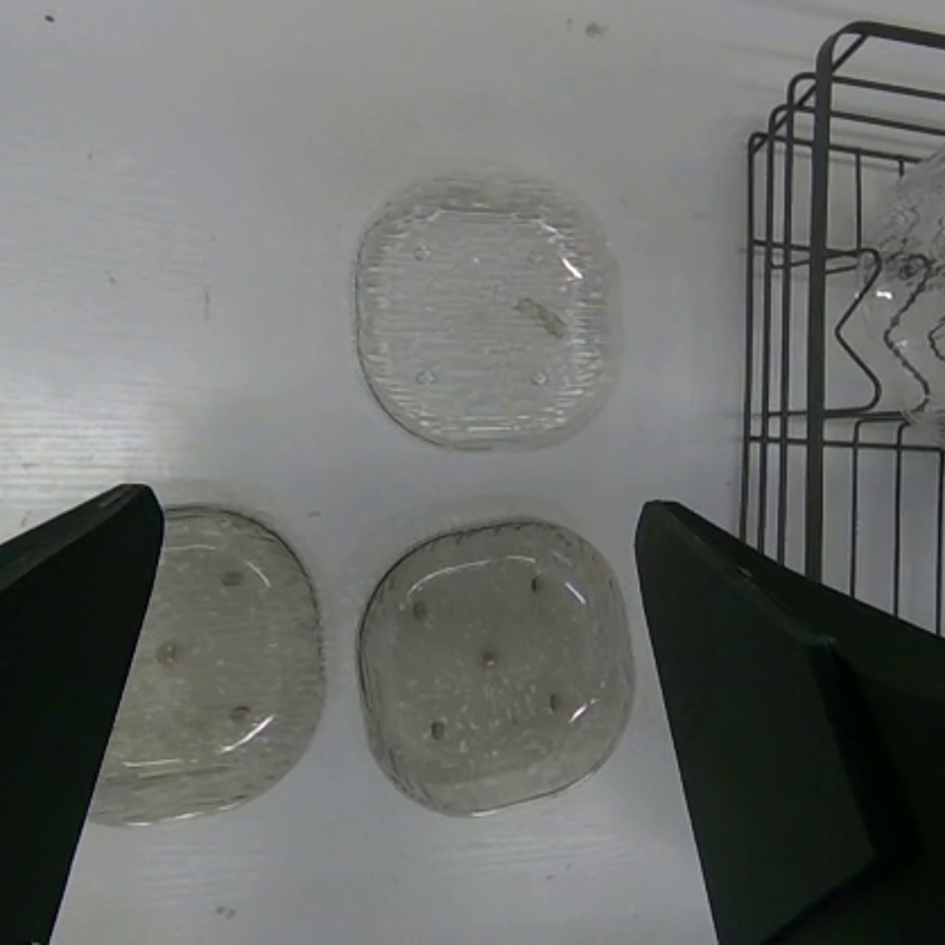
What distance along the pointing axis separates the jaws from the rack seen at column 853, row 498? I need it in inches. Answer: 8.2 inches
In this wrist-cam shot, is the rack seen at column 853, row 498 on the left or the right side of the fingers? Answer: right
